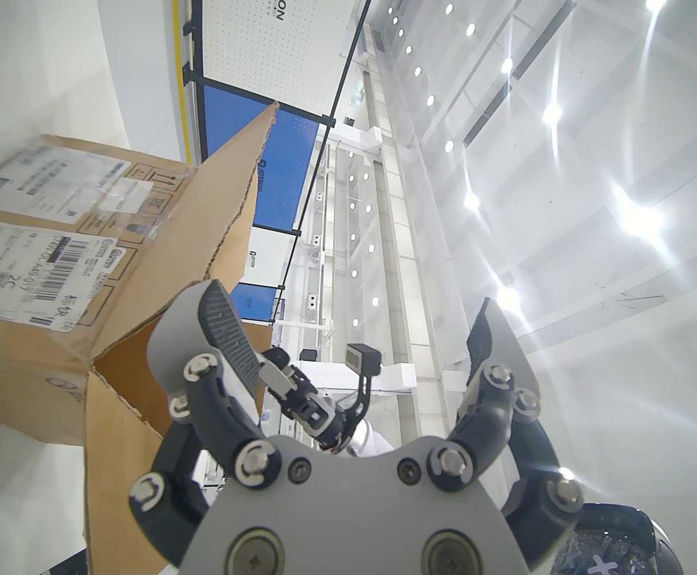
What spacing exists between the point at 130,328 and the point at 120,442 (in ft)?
0.330

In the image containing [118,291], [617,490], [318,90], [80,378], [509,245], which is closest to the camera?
[80,378]

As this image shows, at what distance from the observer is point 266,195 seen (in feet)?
9.241

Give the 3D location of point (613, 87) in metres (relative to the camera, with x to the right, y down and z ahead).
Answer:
(3.084, -2.403, 2.717)

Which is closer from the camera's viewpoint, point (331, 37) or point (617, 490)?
point (331, 37)

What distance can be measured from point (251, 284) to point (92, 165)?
13.419 feet

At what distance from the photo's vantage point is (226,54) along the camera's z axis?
5.715 ft

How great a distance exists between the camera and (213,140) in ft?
7.501

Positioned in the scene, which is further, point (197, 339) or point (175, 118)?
point (175, 118)

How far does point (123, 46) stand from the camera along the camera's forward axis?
111.0cm

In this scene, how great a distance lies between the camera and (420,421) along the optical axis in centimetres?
540.9

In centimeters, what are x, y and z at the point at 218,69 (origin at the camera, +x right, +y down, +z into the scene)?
(-103.2, -161.9, 182.9)

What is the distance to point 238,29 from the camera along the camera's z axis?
5.314ft

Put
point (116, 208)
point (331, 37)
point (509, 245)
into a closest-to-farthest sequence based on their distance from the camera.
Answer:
point (116, 208), point (331, 37), point (509, 245)

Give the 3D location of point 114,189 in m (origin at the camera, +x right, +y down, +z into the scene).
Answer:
(-0.223, -0.090, 0.227)

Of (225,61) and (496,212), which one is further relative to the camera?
(496,212)

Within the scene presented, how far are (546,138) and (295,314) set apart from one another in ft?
19.790

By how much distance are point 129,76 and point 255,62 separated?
90.5 cm

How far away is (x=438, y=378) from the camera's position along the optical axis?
232.18 inches

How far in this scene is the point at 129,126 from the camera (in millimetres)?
1352

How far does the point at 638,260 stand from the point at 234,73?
15.042 feet

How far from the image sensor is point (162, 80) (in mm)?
1547

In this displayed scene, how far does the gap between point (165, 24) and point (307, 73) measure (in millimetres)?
920
